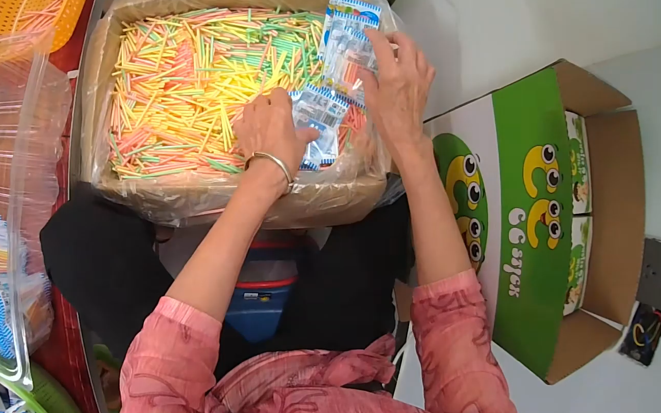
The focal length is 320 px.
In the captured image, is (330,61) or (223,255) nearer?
(223,255)

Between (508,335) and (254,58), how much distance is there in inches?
19.50

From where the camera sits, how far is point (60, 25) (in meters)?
0.247

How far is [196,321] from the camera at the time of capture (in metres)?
0.264

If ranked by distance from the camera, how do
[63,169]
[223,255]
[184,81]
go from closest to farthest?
[223,255]
[63,169]
[184,81]

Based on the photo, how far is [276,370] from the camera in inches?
14.33

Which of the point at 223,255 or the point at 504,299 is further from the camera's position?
the point at 504,299

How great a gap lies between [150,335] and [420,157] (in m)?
0.338

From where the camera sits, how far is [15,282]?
0.695 feet

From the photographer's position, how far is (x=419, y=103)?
35.7cm

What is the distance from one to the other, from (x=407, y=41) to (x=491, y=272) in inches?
11.62

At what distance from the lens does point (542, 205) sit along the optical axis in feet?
0.876

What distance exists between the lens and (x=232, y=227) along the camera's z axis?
0.301 meters

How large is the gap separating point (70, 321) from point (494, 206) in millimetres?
610

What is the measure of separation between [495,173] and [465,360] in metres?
0.209

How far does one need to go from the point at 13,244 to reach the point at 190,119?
0.954 feet

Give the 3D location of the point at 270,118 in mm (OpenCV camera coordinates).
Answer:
(-66, -102, 353)

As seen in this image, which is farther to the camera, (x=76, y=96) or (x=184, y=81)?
(x=184, y=81)

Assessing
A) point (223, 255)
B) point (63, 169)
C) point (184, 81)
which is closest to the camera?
point (223, 255)

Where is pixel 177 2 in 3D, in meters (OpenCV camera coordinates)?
(-0.195, -0.289, 0.338)

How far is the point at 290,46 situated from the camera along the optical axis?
430mm

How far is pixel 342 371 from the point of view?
37.7 cm

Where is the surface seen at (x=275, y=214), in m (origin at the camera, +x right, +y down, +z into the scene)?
(-0.077, 0.011, 0.437)
